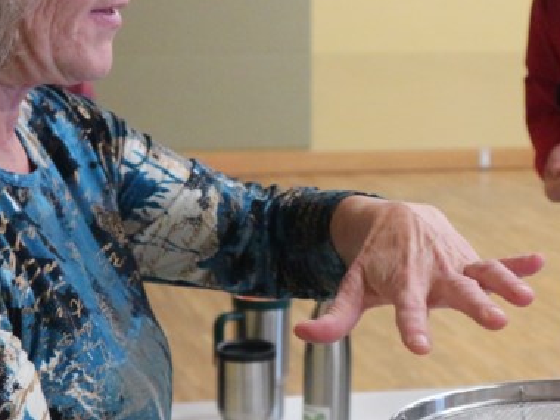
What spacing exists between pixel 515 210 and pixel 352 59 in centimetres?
186

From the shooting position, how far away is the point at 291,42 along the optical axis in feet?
30.7

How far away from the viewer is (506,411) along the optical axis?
4.17 feet

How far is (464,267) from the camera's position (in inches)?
50.4

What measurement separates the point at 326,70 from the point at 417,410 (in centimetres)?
825

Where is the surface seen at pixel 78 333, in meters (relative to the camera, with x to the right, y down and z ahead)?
(-0.17, 0.10, 1.21)

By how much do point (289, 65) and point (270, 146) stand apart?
21.5 inches

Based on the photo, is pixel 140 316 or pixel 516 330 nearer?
pixel 140 316

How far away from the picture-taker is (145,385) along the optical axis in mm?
1269

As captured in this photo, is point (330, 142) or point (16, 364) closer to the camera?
point (16, 364)

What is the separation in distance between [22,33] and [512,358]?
4.31 metres

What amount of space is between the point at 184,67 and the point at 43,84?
7968 mm

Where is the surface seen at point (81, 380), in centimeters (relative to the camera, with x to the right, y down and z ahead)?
(-16, 14, 120)

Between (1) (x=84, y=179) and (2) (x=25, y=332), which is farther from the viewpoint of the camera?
(1) (x=84, y=179)

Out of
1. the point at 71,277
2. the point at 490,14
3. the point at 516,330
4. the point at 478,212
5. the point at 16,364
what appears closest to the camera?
the point at 16,364

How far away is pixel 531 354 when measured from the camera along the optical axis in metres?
5.36

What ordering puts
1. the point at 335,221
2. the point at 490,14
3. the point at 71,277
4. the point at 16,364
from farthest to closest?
1. the point at 490,14
2. the point at 335,221
3. the point at 71,277
4. the point at 16,364

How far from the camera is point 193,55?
9207 millimetres

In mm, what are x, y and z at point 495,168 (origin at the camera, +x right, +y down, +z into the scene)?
(1468, -281, 9609)

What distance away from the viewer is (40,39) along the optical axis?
1.20m

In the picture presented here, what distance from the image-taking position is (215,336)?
8.74 feet

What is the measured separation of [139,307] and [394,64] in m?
8.26

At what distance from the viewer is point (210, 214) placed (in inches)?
59.7
